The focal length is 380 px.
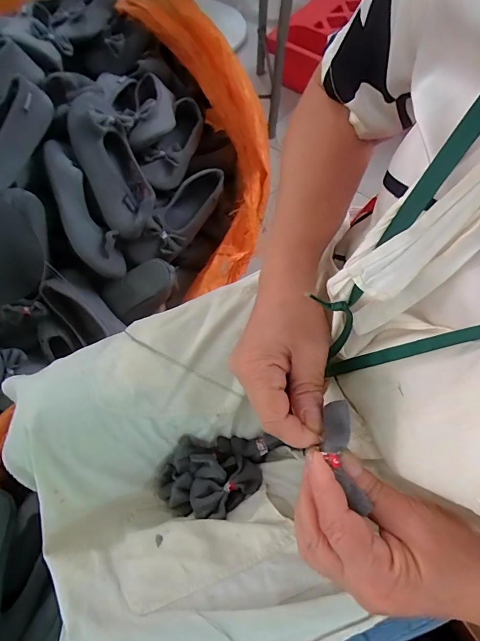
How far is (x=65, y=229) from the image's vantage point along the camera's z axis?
0.662 m

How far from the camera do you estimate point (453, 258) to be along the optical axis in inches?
7.49

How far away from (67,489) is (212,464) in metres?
0.139

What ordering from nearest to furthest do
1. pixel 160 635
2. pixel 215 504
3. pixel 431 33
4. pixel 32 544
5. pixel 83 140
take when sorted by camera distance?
pixel 431 33
pixel 160 635
pixel 215 504
pixel 32 544
pixel 83 140

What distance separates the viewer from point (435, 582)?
0.208m

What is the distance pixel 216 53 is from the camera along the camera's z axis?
0.790 m

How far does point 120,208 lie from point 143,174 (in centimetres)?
9.4

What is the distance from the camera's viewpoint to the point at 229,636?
0.902ft

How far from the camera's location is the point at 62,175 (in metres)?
0.630

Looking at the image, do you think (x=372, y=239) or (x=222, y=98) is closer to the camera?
(x=372, y=239)

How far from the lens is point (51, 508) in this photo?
364mm

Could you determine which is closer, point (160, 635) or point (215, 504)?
point (160, 635)

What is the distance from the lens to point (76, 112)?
2.126 feet

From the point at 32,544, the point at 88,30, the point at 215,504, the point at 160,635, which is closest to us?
the point at 160,635

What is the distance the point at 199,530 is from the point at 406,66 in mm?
387

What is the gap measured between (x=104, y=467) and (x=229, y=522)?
133 millimetres

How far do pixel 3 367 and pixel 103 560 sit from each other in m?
0.411

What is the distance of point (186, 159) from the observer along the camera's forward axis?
0.746m

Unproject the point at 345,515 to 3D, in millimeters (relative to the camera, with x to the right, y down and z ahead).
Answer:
(61, 113, 224)

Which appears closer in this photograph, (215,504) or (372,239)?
(372,239)

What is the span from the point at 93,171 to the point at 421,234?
0.591 m

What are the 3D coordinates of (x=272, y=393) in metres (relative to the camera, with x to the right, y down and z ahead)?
(0.021, 0.048, 0.255)

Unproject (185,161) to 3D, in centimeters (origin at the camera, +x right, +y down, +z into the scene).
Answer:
(-10.6, -30.7, 74.3)
